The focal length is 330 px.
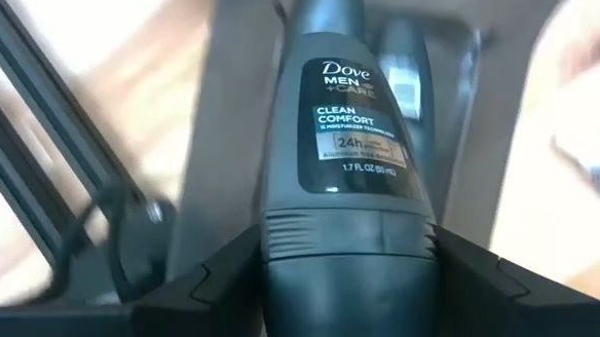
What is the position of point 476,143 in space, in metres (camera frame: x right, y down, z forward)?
(0.109, -0.016, 0.202)

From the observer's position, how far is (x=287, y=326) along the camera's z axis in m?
0.071

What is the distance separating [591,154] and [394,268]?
199mm

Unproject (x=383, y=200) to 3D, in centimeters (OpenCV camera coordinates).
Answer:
(1.9, 0.7, 7.5)

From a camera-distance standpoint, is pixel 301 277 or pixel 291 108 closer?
pixel 301 277

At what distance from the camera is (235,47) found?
0.730 ft

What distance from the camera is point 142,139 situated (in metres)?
0.238

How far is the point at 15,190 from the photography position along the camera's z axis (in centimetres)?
23.3

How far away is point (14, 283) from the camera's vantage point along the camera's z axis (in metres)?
0.249

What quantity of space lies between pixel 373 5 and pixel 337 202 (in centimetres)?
17.9

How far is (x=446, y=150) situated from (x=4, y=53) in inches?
11.94

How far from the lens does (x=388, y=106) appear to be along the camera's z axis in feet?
0.311

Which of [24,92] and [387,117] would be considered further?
[24,92]

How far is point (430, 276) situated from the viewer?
75mm

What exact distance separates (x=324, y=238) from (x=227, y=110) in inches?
6.69

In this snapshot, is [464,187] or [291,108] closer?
[291,108]

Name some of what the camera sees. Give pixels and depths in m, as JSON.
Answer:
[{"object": "dark grey Dove deodorant", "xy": [351, 132], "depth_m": 0.083}]

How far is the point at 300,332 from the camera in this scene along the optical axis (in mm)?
69
